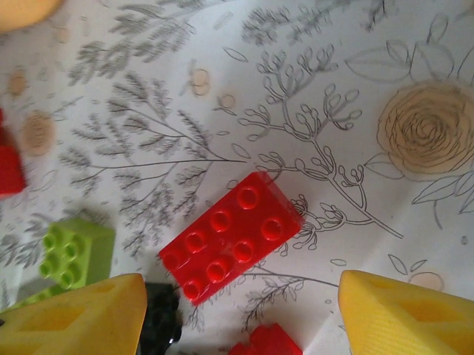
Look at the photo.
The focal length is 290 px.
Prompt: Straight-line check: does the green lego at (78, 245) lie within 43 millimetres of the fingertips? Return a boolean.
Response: False

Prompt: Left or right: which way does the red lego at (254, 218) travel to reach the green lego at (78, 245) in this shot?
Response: Left.

